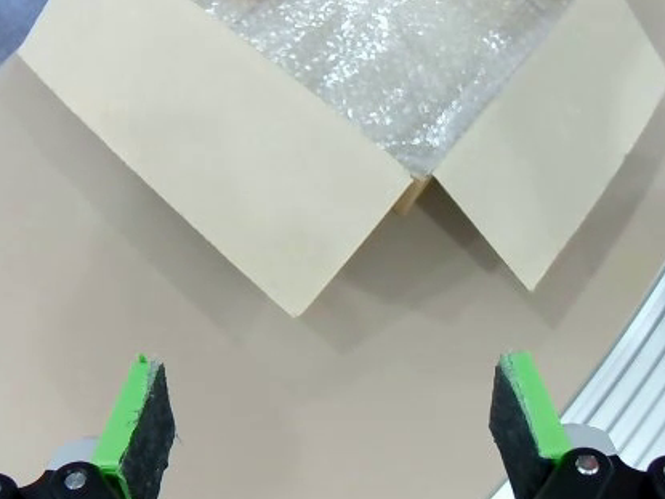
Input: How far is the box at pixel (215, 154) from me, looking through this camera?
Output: 0.401 metres
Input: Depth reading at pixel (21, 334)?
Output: 0.451 metres
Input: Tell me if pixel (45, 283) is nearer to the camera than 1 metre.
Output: Yes
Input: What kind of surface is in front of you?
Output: A plain, smooth beige surface.
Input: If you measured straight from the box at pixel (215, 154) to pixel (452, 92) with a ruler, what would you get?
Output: 0.213 metres
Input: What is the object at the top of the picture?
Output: It is an open cardboard box with its flaps folded out and clear plastic wrap inside.
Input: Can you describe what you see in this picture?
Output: An open cardboard box with clear bubble wrap inside sits on a plain beige surface, with my two green-and-black gripper fingers in front of it and a ridged white object at the right edge.
